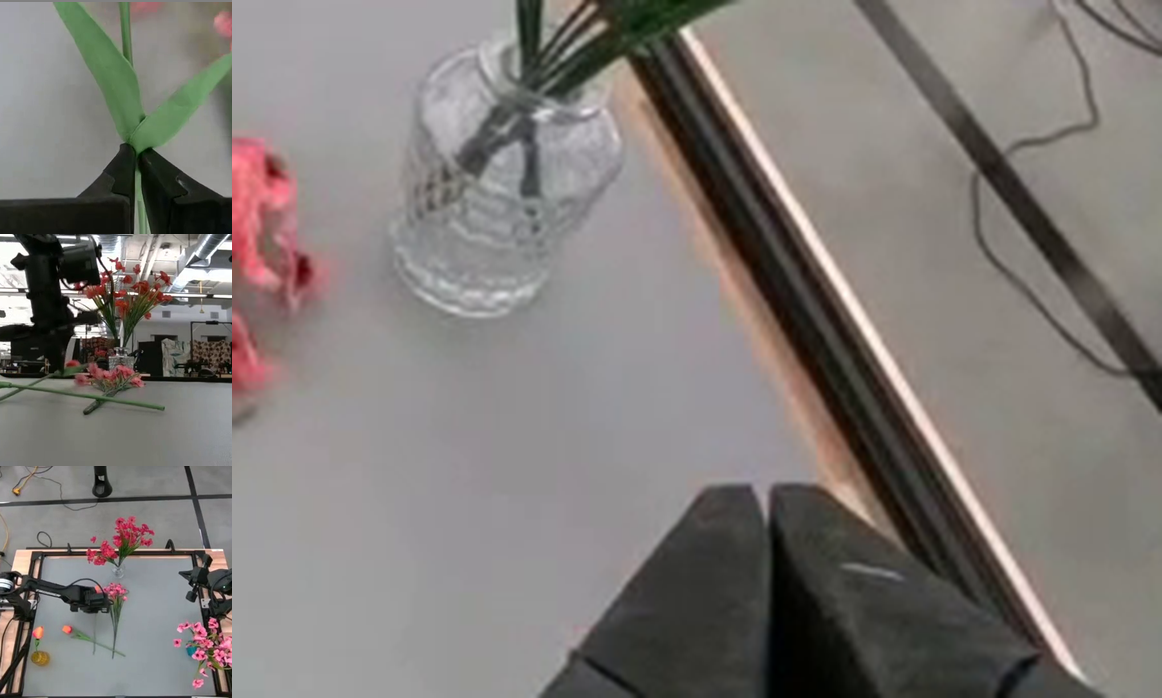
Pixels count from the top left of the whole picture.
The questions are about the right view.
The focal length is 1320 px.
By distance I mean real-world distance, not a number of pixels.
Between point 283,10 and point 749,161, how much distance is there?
0.217 m

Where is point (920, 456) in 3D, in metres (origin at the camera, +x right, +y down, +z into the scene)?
(0.089, 0.043, 0.530)

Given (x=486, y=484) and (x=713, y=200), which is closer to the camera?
(x=486, y=484)

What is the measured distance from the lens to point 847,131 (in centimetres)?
231.4

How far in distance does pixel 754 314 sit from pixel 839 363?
0.043m

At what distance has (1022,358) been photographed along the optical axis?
2104 millimetres

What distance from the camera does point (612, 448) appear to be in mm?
487

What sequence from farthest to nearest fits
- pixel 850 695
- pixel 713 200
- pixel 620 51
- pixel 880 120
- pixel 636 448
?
pixel 880 120
pixel 713 200
pixel 636 448
pixel 620 51
pixel 850 695

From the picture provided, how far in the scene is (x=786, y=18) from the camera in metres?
2.470

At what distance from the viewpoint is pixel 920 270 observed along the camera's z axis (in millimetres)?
2144

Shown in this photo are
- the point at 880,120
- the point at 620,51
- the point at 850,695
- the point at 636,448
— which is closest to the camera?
the point at 850,695

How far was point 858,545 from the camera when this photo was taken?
9.2 cm

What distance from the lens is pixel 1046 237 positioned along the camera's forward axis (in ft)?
7.678

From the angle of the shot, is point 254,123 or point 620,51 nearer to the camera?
point 620,51

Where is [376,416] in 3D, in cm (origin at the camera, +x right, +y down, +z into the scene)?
(-11.2, 2.3, 45.2)

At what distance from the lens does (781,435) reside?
526 mm

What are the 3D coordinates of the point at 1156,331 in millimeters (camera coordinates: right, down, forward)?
(793, -32, 2290)

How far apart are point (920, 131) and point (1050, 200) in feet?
0.891

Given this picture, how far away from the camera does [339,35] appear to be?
56.2cm

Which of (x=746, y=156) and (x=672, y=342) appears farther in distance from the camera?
(x=746, y=156)

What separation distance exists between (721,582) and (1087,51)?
2.943 meters

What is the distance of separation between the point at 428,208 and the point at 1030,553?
5.020 feet

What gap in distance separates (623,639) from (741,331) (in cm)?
47.9
